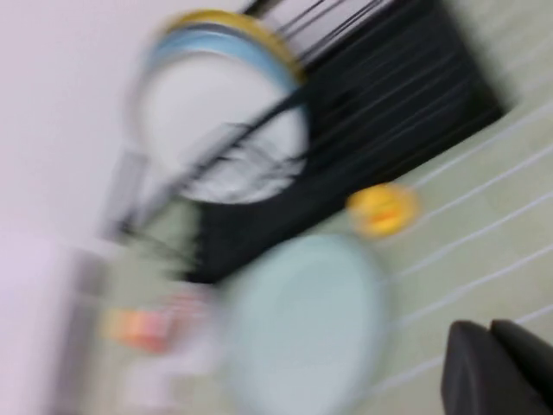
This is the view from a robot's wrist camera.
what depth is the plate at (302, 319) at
Roughly 485 mm.
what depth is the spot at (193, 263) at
Roughly 635 mm.
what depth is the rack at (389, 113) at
Roughly 518 mm.
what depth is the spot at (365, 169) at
Roughly 495 mm.
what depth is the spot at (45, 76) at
Roughly 743 mm.
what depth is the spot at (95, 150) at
Roughly 833 mm.
